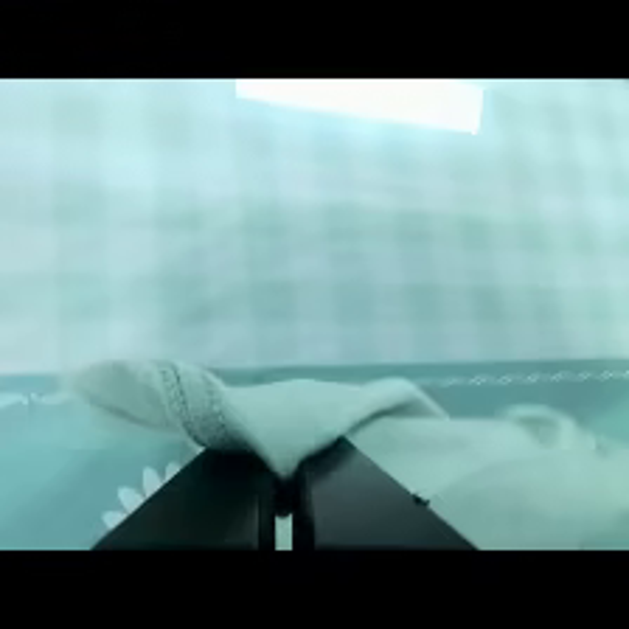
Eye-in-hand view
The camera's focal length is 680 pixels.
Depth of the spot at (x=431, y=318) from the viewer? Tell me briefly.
From where the picture was taken, the spot at (x=431, y=318) is about 63.5 cm away.
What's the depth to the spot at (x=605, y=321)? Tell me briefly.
In this image, the depth of the spot at (x=605, y=321) is roughly 73.8 cm.
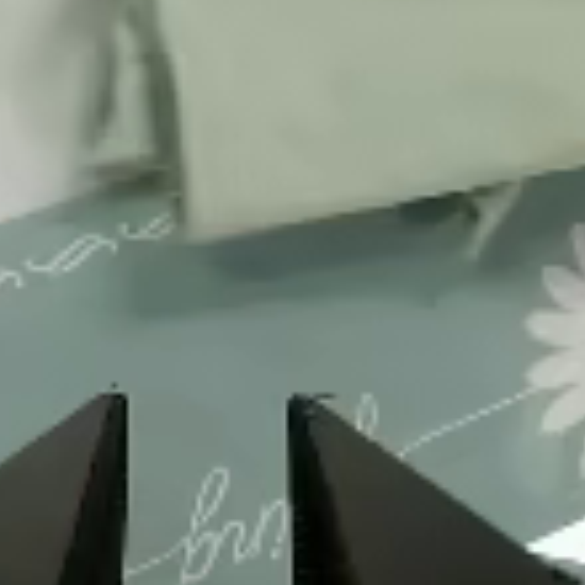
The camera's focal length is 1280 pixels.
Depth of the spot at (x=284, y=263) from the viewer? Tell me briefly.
From where the picture was taken, the spot at (x=284, y=263) is about 46.7 cm away.
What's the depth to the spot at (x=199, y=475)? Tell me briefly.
In this image, the depth of the spot at (x=199, y=475) is roughly 46.0 cm.
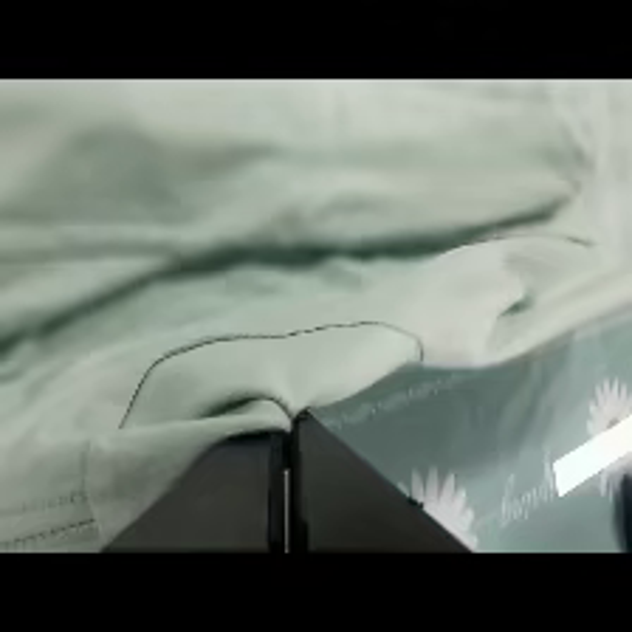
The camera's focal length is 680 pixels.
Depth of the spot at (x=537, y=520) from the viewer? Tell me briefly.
From where the picture was taken, the spot at (x=537, y=520) is about 58.6 cm away.
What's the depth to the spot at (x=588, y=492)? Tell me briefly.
In this image, the depth of the spot at (x=588, y=492) is roughly 64.8 cm.
